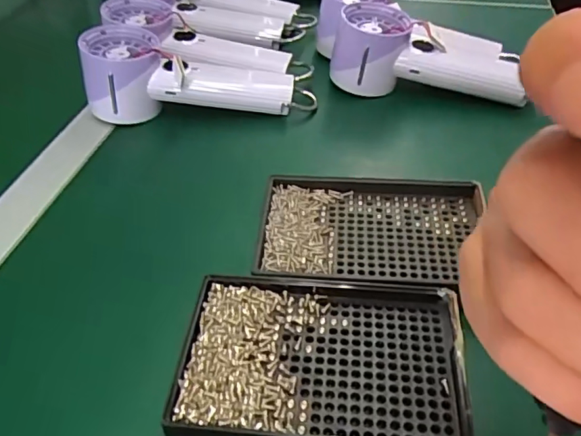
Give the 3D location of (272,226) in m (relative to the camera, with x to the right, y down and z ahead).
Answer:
(-0.011, 0.006, 0.327)

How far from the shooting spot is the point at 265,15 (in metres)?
0.557

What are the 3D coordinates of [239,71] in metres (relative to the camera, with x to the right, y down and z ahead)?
(-0.045, -0.129, 0.459)

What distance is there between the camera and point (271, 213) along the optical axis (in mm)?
335

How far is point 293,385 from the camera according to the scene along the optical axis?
0.254 metres

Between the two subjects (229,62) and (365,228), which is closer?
(365,228)

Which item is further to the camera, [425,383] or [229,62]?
[229,62]

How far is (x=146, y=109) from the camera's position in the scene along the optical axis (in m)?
0.452

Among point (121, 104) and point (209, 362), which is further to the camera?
point (121, 104)

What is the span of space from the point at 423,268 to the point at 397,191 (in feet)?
0.220

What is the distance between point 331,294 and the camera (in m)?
0.294

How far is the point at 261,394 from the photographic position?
0.248 metres

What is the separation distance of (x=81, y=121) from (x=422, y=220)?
12.25 inches

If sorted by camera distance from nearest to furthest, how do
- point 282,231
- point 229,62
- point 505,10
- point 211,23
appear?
point 282,231 < point 229,62 < point 211,23 < point 505,10

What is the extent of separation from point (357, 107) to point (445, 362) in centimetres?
27.6

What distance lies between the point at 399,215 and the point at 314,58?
9.73 inches

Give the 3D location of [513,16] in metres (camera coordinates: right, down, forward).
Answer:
(0.270, -0.244, 0.630)

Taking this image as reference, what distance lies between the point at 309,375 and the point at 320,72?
320mm

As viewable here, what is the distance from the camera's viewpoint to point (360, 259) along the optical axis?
1.040 ft

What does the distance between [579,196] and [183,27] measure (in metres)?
0.461

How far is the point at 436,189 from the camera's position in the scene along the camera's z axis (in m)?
0.352

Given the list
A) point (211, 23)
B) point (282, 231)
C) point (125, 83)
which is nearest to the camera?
point (282, 231)

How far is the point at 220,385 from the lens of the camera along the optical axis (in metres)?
0.250
